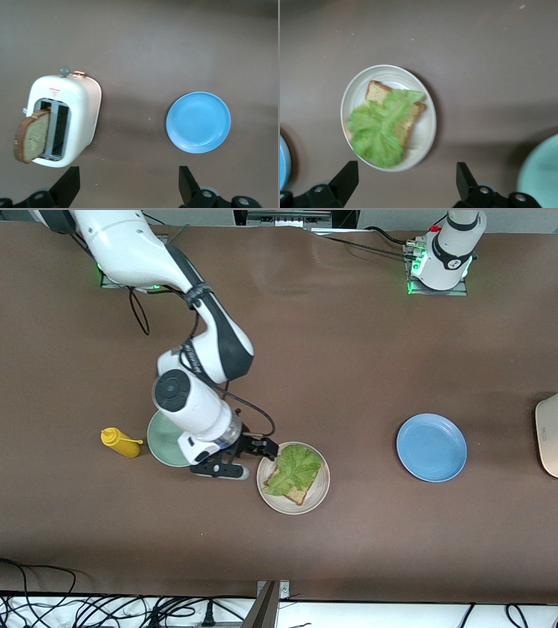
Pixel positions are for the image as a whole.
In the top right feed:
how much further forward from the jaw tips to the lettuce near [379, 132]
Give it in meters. 0.144 meters
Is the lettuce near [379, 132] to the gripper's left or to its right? Left
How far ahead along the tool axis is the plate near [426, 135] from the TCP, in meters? 0.142 meters
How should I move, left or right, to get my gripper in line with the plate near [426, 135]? Right
